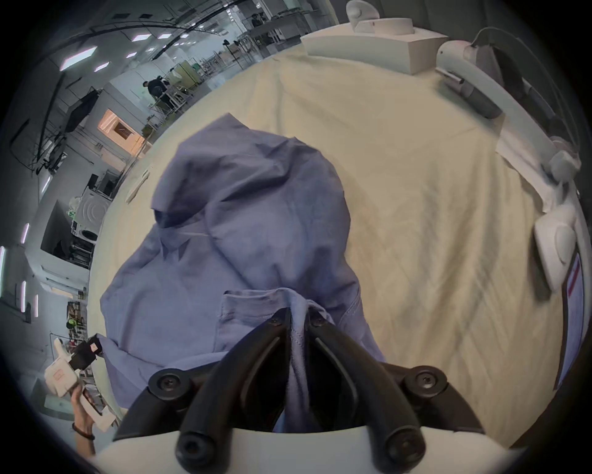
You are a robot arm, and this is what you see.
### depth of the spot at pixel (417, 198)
~0.103 m

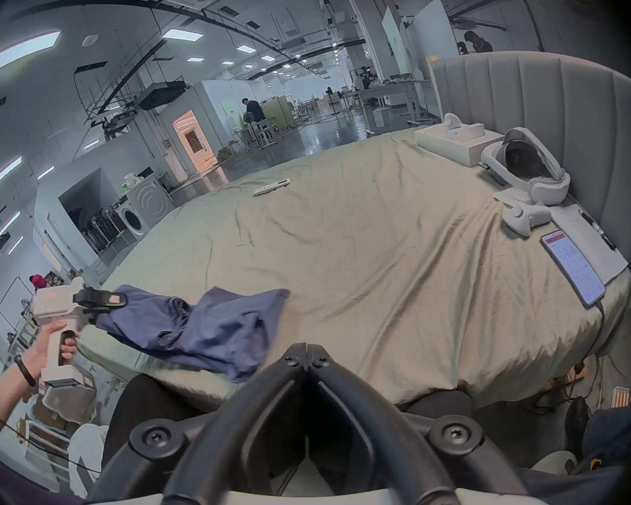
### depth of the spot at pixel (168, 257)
~0.706 m

